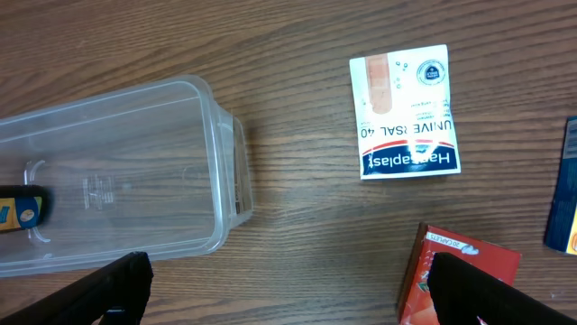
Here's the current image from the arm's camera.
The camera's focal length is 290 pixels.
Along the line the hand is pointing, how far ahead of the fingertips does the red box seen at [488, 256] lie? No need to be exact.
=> 10 centimeters forward.
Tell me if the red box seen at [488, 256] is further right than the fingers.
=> Yes.
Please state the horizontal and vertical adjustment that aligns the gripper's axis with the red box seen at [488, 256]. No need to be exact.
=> 16 centimeters right; 9 centimeters down.
